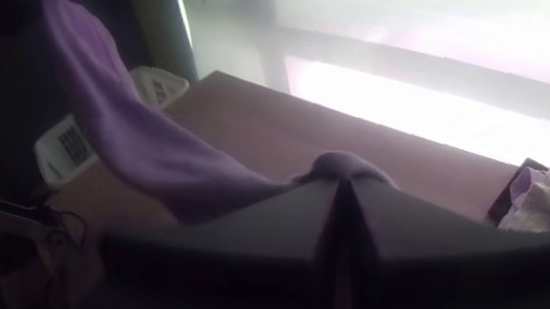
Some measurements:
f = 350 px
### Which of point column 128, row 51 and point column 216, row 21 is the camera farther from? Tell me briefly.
Farther: point column 128, row 51

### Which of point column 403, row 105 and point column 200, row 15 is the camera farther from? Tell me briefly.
Farther: point column 200, row 15

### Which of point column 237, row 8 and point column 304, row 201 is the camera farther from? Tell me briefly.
Farther: point column 237, row 8

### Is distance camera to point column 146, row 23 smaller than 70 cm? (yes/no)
no

